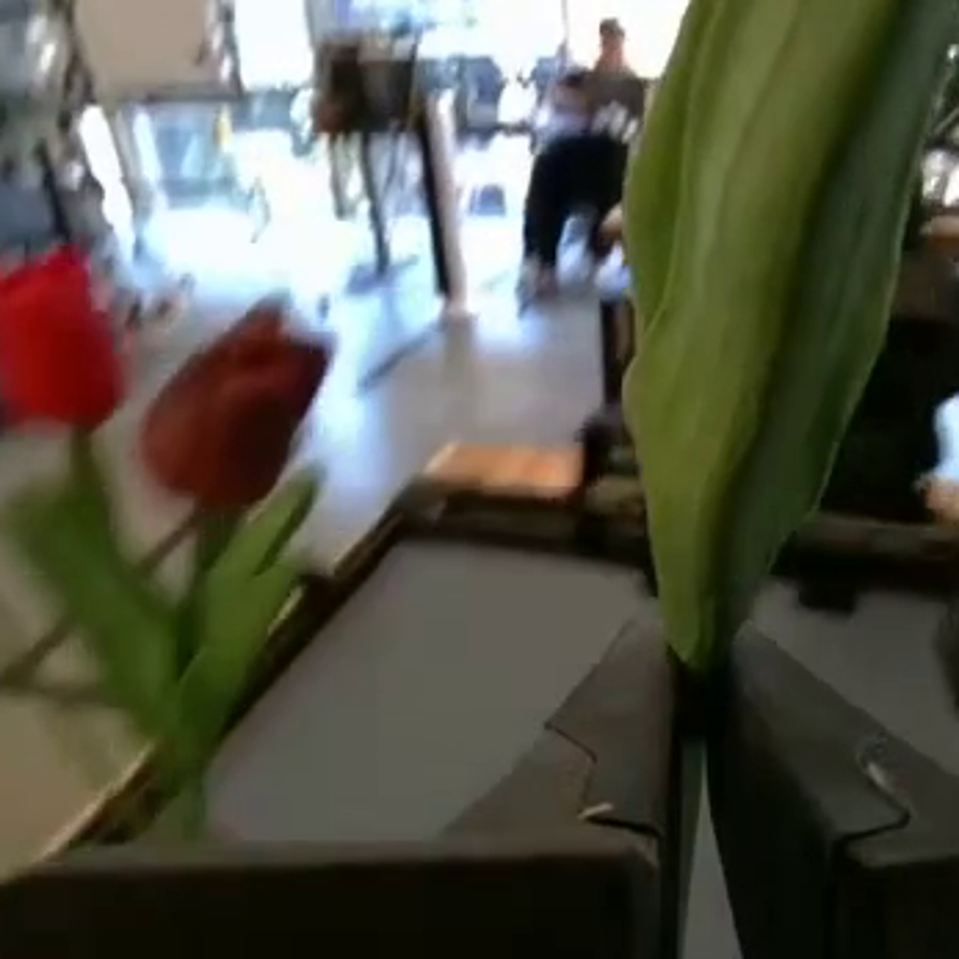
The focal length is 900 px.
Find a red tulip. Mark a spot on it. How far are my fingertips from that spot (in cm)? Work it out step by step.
Where the fingertips would meet: pixel (692, 662), depth ≈ 11.0 cm
Red tulip: pixel (42, 330), depth ≈ 23.0 cm
Forward = object depth - fingertip depth = 23.0 - 11.0 = 12.0 cm
Right of the fingertips ≈ -15.7 cm
Down from the fingertips ≈ -6.4 cm
Total distance = sqrt(forward^2 + right^2 + down^2) = sqrt(12.0^2 + (-15.7)^2 + (-6.4)^2) = 20.8 cm
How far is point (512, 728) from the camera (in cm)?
55.7
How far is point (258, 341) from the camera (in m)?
0.21
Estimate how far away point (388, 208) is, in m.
4.40
